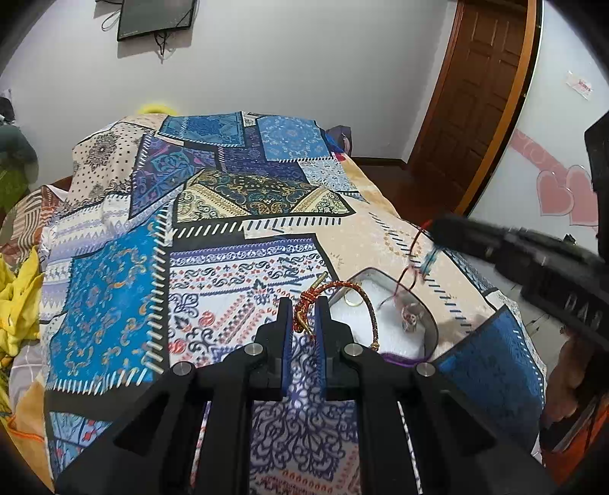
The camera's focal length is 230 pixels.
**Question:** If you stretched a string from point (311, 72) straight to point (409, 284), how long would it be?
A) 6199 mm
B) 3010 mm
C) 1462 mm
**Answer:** C)

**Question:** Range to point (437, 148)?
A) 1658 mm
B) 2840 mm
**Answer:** A)

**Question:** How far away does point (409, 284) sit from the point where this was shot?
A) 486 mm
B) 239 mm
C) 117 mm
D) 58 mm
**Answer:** B)

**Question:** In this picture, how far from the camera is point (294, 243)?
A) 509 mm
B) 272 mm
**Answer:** B)

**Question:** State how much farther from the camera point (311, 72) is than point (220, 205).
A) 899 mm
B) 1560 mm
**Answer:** A)

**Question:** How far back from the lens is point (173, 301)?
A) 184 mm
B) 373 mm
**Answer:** A)

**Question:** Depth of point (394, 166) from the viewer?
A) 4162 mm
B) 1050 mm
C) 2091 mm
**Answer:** C)

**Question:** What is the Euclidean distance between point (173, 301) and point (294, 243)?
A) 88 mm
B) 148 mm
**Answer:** B)

